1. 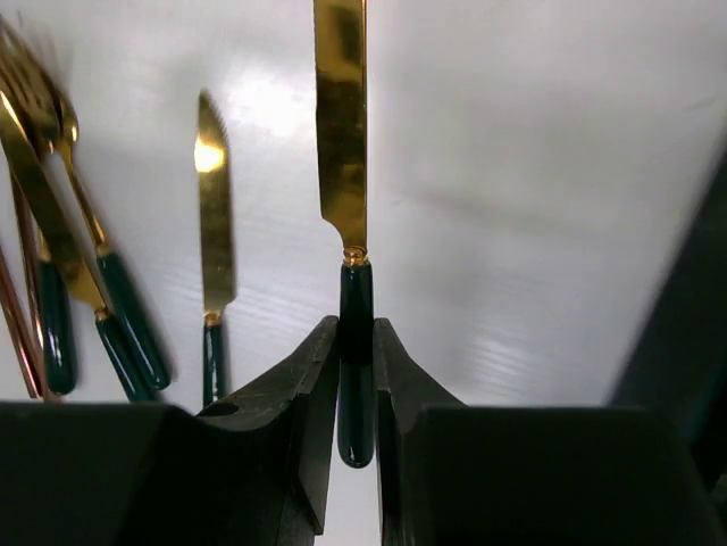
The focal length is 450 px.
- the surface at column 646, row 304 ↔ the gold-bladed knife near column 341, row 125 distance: 7.3in
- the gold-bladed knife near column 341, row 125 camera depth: 4.9in
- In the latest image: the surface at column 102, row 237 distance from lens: 9.0in
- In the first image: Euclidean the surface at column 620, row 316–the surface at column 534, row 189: 3.2in
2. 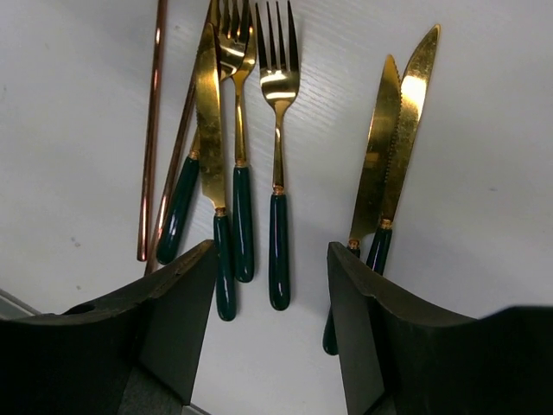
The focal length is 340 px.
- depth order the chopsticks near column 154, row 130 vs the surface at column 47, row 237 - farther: The surface at column 47, row 237
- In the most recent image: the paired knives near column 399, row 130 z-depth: 7.7in
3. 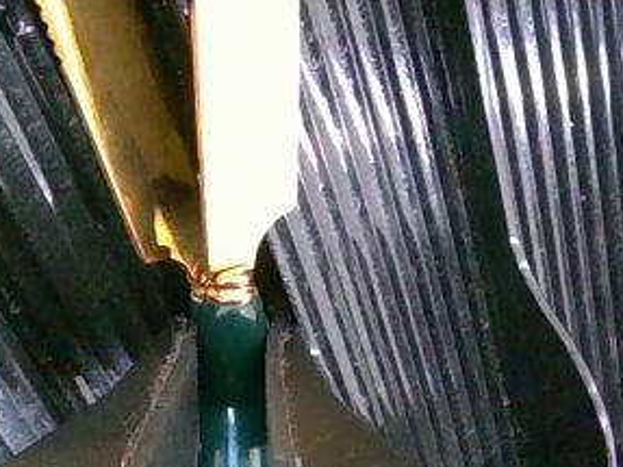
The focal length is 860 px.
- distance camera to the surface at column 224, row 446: 5.3in
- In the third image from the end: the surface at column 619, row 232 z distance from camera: 8.3in
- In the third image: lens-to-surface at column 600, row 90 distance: 6.6in
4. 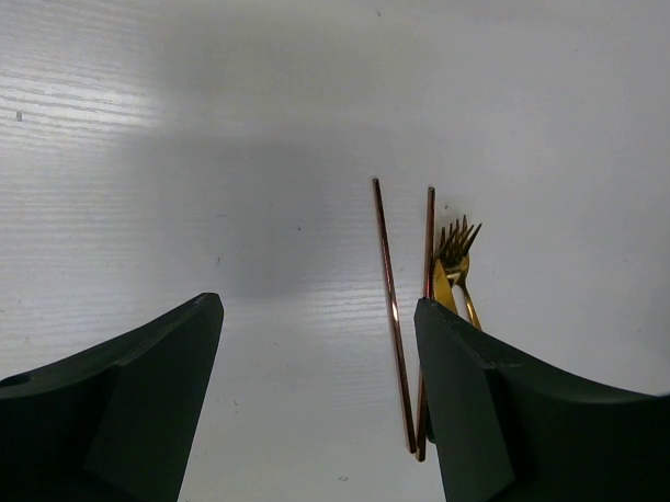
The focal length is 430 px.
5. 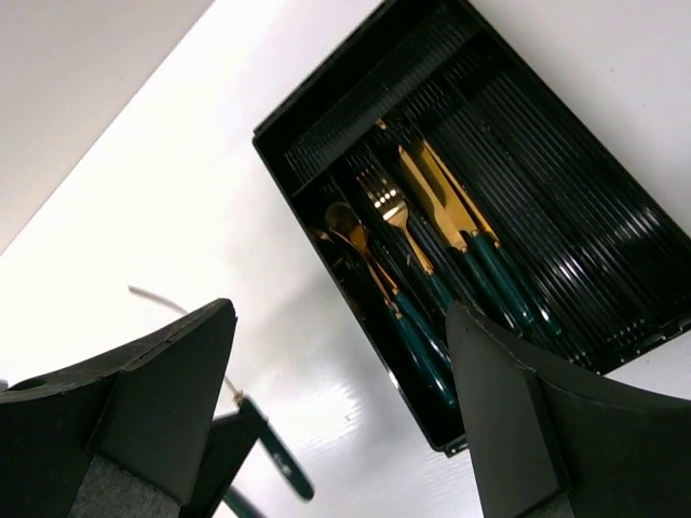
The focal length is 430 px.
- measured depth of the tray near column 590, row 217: 12.3in
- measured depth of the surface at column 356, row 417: 15.4in
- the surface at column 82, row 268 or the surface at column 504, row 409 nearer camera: The surface at column 504, row 409
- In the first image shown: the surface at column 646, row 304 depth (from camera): 8.7in
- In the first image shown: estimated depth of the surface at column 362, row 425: 6.0in
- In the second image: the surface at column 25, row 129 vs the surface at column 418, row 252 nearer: The surface at column 418, row 252
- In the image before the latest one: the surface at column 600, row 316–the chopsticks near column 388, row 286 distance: 8.5in
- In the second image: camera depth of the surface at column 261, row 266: 9.4in
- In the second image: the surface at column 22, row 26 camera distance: 8.9in
